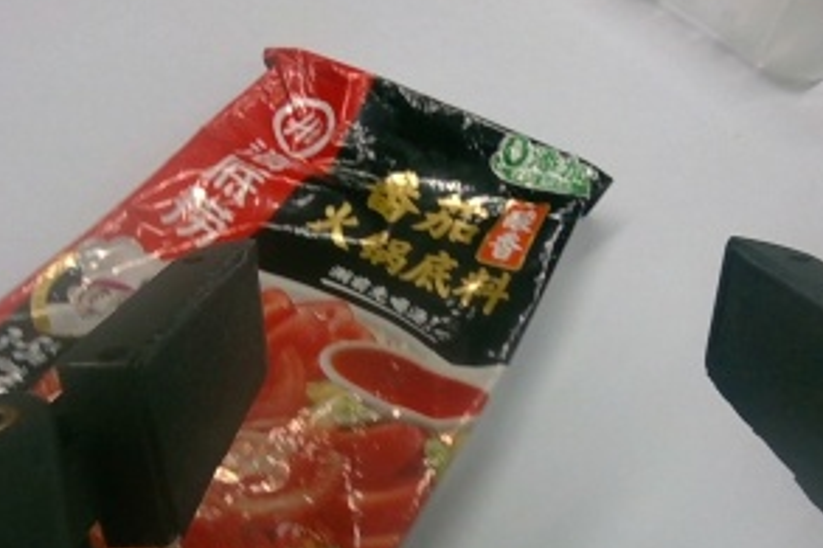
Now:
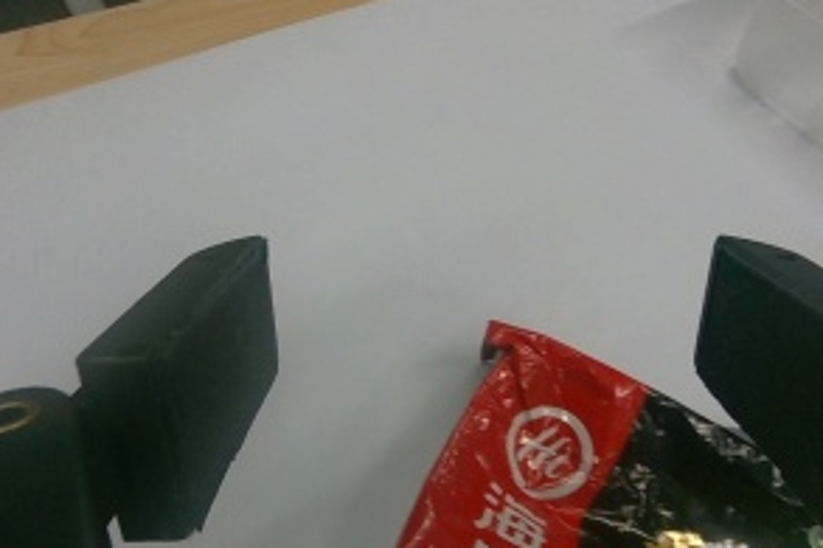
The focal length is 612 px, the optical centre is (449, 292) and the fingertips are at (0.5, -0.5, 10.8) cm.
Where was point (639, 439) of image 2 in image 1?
[367, 110]
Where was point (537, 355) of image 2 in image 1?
[299, 65]
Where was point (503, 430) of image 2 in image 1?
[272, 114]
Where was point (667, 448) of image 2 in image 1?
[390, 116]
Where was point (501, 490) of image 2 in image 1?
[265, 145]
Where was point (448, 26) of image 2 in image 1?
out of view
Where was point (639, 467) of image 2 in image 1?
[365, 128]
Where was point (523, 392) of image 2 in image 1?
[288, 90]
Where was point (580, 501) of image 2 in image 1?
[325, 154]
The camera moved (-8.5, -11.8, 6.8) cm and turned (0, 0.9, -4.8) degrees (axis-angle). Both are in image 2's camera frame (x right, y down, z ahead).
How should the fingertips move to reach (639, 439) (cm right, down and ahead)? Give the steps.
Same point in image 1: (367, 110)
Lens distortion: small
With the camera's turn undone = (367, 110) rotated by (0, -0.9, 4.8) degrees = (373, 103)
Parallax in y = 103 − 439 = -336 px
Pixels from centre = 103 − 292 = -189 px
Depth = (focal length × move down − pixels from centre × move ahead) ÷ parallax = (612 × (-11.8) − (-189) × 6.8) ÷ (-336) = (-7221.6 − (-1285.2)) ÷ (-336) = -5936.4 ÷ (-336) = 17.7 cm
Right of the camera = (x − centre x) × depth ÷ focal length = (639 − 449) × 17.7 ÷ 612 = 5.5 cm
Down from the camera = (y − centre y) × depth ÷ focal length = (439 − 292) × 17.7 ÷ 612 = 4.3 cm
From the fingertips = (right, down, depth) − fingertips = (5.5, 4.3, 17.7) − (0.5, -0.5, 10.8) = (5.0, 4.8, 6.9) cm
Between the fingers? no
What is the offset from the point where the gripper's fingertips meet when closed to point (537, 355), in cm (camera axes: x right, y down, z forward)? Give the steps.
Same point in image 1: (299, 65)
Lens distortion: small
With the camera's turn undone = (299, 65) rotated by (0, -0.9, 4.8) degrees = (308, 52)
Parallax in y = 52 − 355 = -303 px
Pixels from centre = 52 − 292 = -240 px
Depth = (focal length × move down − pixels from centre × move ahead) ÷ parallax = (612 × (-11.8) − (-240) × 6.8) ÷ (-303) = (-7221.6 − (-1632)) ÷ (-303) = -5589.6 ÷ (-303) = 18.4 cm
Right of the camera = (x − centre x) × depth ÷ focal length = (537 − 449) × 18.4 ÷ 612 = 2.6 cm
Down from the camera = (y − centre y) × depth ÷ focal length = (355 − 292) × 18.4 ÷ 612 = 1.9 cm
From the fingertips = (right, down, depth) − fingertips = (2.6, 1.9, 18.4) − (0.5, -0.5, 10.8) = (2.1, 2.4, 7.6) cm
Between the fingers? no
